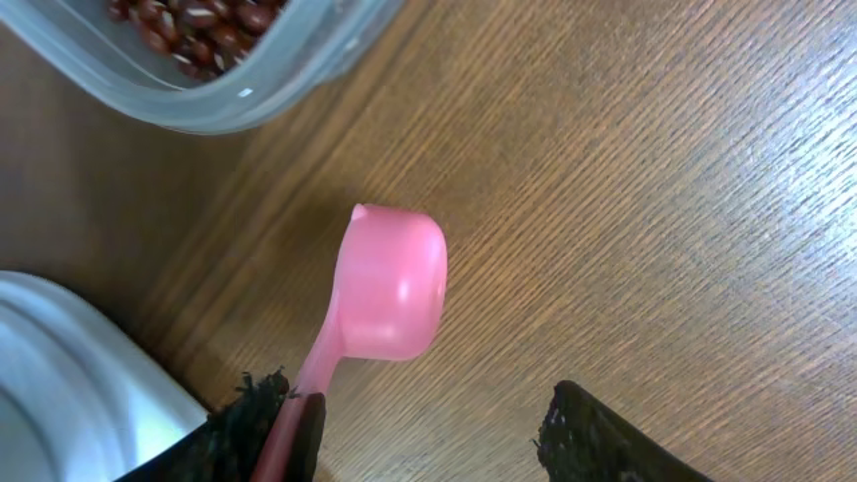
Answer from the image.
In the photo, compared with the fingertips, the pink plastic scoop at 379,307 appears higher.
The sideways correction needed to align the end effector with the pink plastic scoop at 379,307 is 14 mm to the left.
